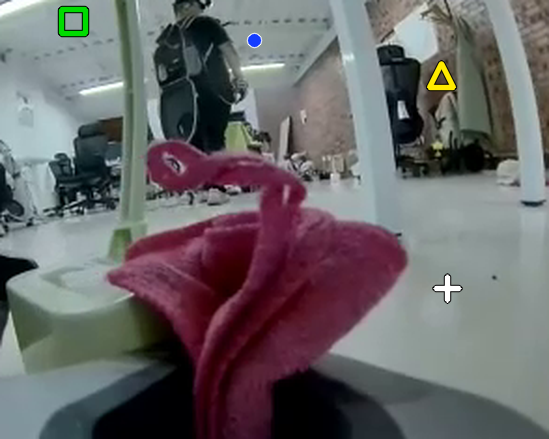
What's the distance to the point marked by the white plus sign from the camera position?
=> approximately 0.30 meters
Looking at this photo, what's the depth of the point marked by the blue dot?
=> approximately 4.99 meters
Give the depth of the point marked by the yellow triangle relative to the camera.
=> approximately 2.60 meters
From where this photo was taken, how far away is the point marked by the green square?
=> approximately 2.96 meters
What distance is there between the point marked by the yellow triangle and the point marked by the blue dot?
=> approximately 3.82 meters
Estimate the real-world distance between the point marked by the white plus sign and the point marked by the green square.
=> approximately 5.13 meters
